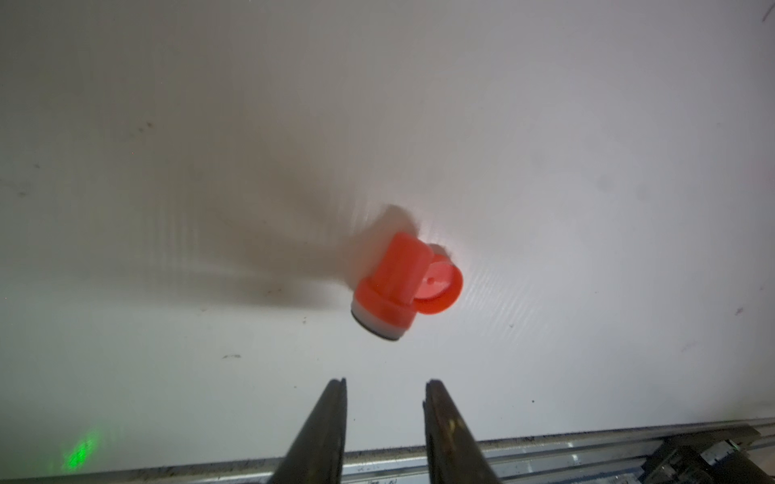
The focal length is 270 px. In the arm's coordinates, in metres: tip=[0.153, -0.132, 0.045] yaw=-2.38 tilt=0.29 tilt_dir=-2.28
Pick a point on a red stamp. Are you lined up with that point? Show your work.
Red stamp: at (388, 284)
Going straight down, the gripper lands at: (362, 318)
Gap right in the picture ≈ 0.006 m
Gap up in the picture ≈ 0.028 m
Picture right, in the arm's axes = (cos(yaw), sin(yaw)) = (cos(-2.38), sin(-2.38)) = (-0.724, -0.690)
Picture up, in the arm's axes = (-sin(yaw), cos(yaw)) = (0.690, -0.724)
Move = gap right × picture right + gap up × picture up = 0.006 × (-0.724, -0.690) + 0.028 × (0.690, -0.724) = (0.015, -0.024) m
New position = tip + move = (0.153, -0.132) + (0.015, -0.024) = (0.168, -0.156) m
Distance to move = √(0.015² + (-0.024)²) = 0.028 m
Lined up (within 0.02 m)? 0.028 ≥ 0.02, so no
